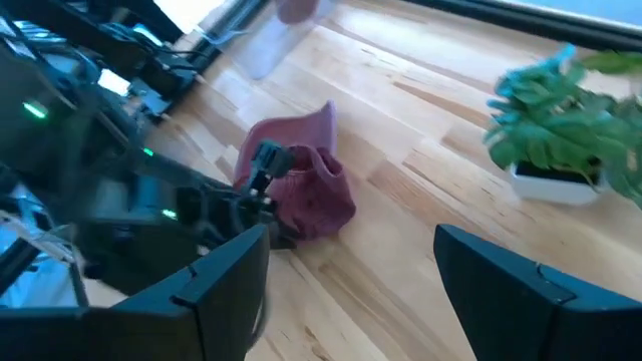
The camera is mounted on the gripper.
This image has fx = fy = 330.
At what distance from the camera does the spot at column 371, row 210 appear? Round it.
0.41 m.
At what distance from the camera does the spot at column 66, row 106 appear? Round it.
0.22 m.
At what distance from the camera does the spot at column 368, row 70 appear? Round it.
0.50 m.
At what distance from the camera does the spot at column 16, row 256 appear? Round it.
0.68 m.
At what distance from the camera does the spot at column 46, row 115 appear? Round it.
0.22 m.
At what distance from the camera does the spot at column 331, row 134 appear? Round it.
0.42 m.
